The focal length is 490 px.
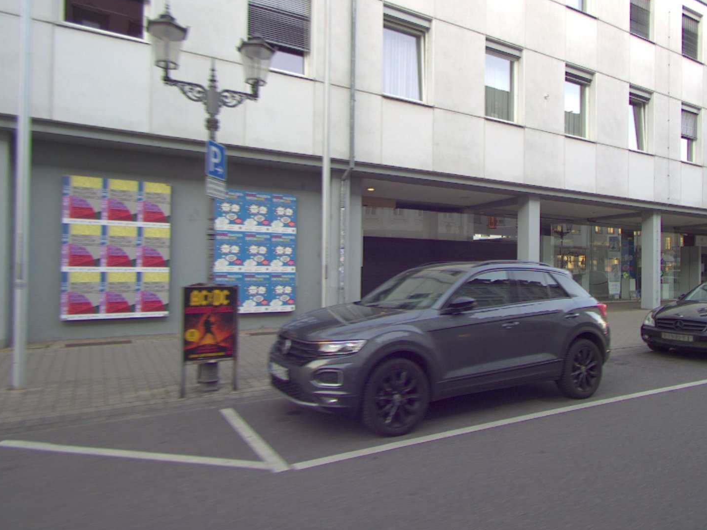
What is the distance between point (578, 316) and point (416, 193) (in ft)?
31.7

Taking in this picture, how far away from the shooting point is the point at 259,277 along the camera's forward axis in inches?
425

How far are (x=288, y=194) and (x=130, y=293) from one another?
12.3ft

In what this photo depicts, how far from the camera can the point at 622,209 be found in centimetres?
1790

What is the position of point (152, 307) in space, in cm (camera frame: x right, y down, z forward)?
(-389, 80, 983)

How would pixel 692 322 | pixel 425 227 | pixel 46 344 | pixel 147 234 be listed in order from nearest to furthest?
pixel 692 322
pixel 46 344
pixel 147 234
pixel 425 227

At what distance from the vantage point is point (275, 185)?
11.1 meters

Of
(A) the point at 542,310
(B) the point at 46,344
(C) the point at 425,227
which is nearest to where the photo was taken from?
(A) the point at 542,310

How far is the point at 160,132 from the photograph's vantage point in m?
9.29

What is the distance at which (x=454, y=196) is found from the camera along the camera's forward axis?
50.0ft

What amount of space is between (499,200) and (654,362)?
332 inches

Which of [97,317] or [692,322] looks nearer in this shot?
[692,322]

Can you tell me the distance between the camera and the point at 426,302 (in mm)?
4711

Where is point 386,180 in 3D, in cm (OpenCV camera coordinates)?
(88, -214, 1271)

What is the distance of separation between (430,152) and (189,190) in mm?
5693

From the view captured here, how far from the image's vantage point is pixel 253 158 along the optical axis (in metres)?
10.5

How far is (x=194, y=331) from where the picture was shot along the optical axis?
591 centimetres

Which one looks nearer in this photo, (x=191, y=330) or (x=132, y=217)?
(x=191, y=330)

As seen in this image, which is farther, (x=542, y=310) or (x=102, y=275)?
(x=102, y=275)

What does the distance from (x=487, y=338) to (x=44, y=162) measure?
851 centimetres

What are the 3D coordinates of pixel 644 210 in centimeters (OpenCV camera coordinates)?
(1068, -192, 1719)

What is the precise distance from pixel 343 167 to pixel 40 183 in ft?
19.0

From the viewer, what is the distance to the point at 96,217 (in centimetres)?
938
